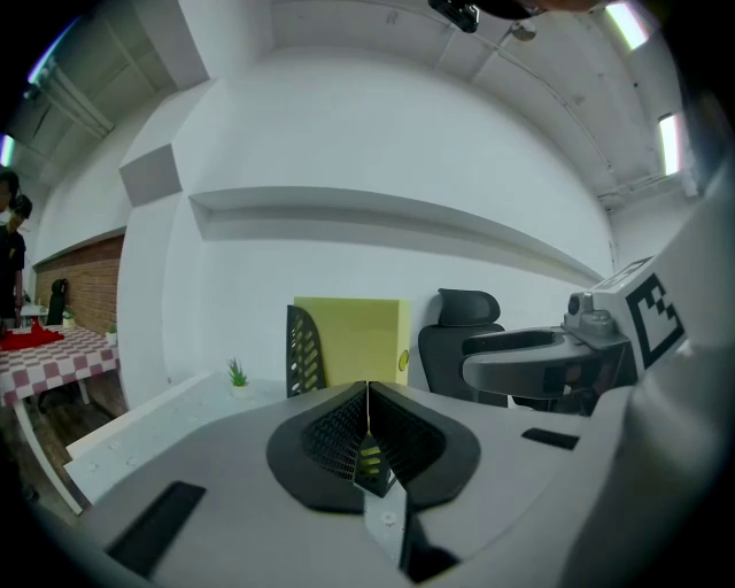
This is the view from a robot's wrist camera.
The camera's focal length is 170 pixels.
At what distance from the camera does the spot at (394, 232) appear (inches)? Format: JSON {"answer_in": 29.5}
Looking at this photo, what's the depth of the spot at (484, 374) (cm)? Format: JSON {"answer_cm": 10.6}
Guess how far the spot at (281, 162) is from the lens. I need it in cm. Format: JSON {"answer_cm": 51.8}
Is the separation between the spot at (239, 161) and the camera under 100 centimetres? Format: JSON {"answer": true}
